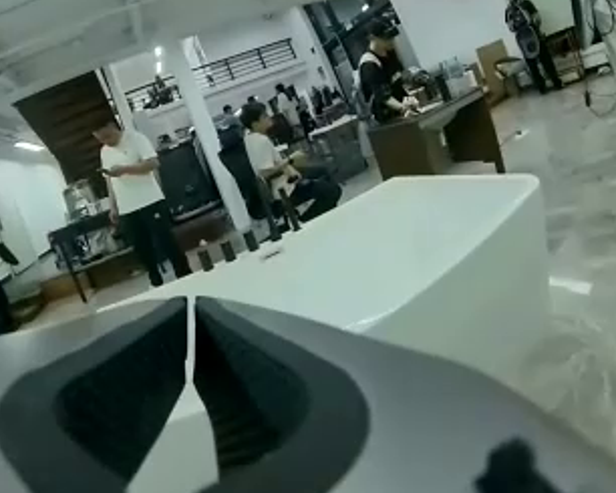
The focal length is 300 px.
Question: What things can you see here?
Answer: I can see a large white tub-like object, dark gripper jaws, several people, desks and tables, a pale column and a dark railing.

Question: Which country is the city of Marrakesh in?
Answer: Morocco

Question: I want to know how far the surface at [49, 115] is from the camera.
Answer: Approximately 2.97 m.

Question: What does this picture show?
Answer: It shows a gripper's view past a large white tub-like object toward people in a bright indoor workspace.

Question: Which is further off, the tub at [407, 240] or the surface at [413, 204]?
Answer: The surface at [413, 204].

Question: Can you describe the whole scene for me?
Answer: This is a tilted view of a busy indoor workspace with white walls, a pale column and a shiny floor. A large white bathtub-like object sits in front of the camera, with dark gripper jaws at the bottom edge. Behind it, several people stand or sit around desks and tables, and a dark railing runs along an upper level.

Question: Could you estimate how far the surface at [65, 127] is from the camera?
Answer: Approximately 3.25 m.

